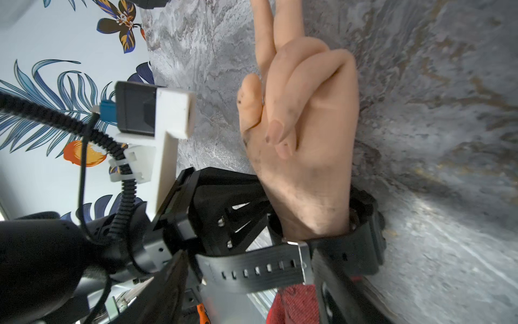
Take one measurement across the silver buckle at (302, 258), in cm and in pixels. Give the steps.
Real span ≈ 2.3 cm
Opposite edges: (296, 242), (313, 283)
Span in pixels = √((313 − 296)² + (283 − 242)²) = 44 px
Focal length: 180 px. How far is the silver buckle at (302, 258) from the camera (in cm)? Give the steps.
Depth = focal length × real span / span in pixels = 180 × 2.3 / 44 = 9.4 cm
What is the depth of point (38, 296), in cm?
10.9
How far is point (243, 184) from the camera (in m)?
0.161
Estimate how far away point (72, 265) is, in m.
0.125
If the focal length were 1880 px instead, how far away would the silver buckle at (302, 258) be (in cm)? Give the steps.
Depth = focal length × real span / span in pixels = 1880 × 2.3 / 44 = 98.3 cm
